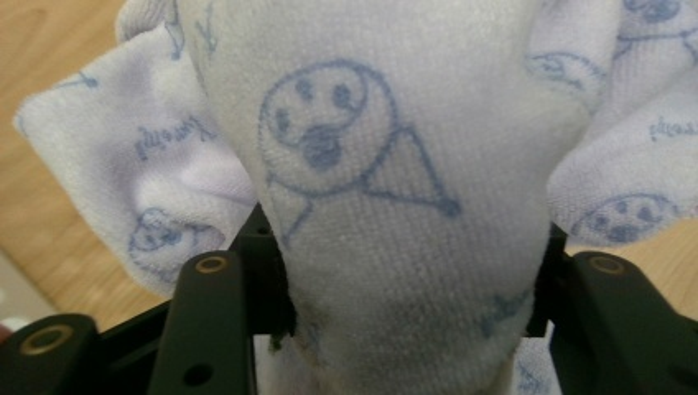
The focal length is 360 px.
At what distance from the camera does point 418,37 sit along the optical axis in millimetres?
56

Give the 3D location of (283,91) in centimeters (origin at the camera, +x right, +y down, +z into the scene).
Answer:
(-1.1, -1.8, 6.0)

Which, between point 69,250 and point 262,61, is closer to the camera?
point 262,61

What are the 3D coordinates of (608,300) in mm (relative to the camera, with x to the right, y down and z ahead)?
(45, 18, 62)

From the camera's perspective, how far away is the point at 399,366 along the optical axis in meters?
0.07

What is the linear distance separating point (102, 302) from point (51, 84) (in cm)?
9.3

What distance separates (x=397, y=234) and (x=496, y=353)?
3.4cm

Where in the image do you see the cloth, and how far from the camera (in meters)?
(362, 140), 0.058 meters

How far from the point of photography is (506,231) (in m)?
0.06

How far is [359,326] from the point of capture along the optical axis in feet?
0.23

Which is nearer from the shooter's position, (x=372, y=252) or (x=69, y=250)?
(x=372, y=252)

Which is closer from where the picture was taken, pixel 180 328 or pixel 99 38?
pixel 180 328

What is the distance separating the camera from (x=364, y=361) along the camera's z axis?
0.07 m

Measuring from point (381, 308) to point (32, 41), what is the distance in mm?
180

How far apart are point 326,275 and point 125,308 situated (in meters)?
0.12

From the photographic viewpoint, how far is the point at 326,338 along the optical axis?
0.247 ft

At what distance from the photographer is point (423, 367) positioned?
0.233 ft

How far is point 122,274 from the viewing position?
0.15 meters
